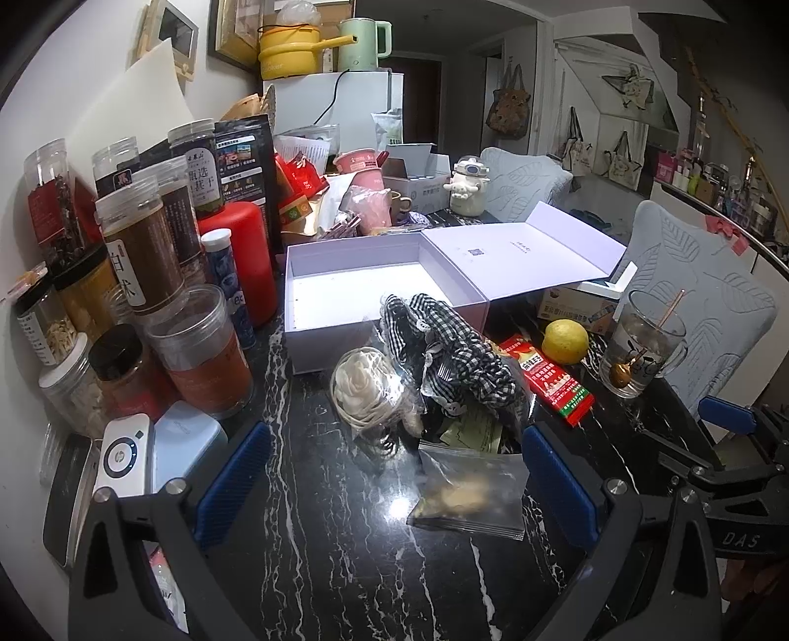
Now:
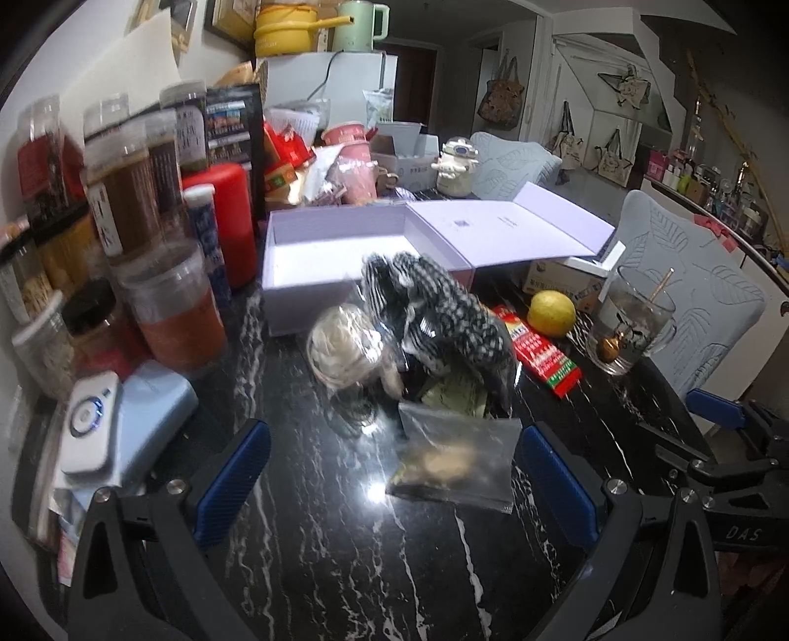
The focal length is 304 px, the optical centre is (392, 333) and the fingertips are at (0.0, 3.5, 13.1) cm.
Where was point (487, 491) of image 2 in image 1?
[500, 521]
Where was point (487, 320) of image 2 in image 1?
[500, 366]
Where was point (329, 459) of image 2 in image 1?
[355, 495]
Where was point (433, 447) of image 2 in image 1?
[450, 484]
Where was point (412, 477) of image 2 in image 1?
[432, 510]
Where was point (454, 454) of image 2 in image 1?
[470, 490]
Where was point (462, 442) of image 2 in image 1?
[477, 477]
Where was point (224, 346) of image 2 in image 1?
[250, 386]
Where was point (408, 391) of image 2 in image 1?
[427, 431]
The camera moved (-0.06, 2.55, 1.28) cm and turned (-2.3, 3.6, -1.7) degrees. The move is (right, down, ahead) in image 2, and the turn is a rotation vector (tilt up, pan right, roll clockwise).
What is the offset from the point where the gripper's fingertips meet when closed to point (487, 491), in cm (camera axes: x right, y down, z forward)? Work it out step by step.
In image 1: (500, 521)
Lens distortion: too large to triangulate
Depth: about 18.5 cm
Right of the camera: about 6.6 cm
Down from the camera: about 11.1 cm
From the fingertips = (right, down, depth) - fingertips = (6.6, 11.1, 18.5) - (0.0, 3.5, 13.1) = (6.6, 7.6, 5.4) cm
Between the fingers? no
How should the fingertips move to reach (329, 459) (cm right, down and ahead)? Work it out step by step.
In image 1: (355, 495)
Lens distortion: too large to triangulate
Depth: about 20.6 cm
Right of the camera: about -4.7 cm
Down from the camera: about 9.3 cm
From the fingertips = (right, down, depth) - fingertips = (-4.7, 9.3, 20.6) - (0.0, 3.5, 13.1) = (-4.7, 5.8, 7.5) cm
Between the fingers? no
